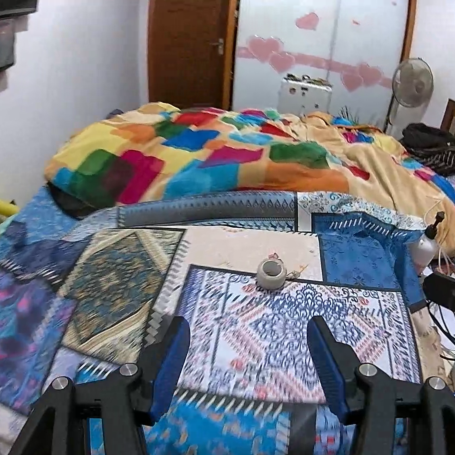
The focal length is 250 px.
> Grasp planning: width of the grey tape roll in mm?
39 millimetres.
> How far is the patterned blue bedsheet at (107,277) located from the grey tape roll at (271,273) in mm?
243 millimetres.
> what is distance between the fan at (412,86) and the colourful blanket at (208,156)
(Unit: mm)
1661 millimetres.
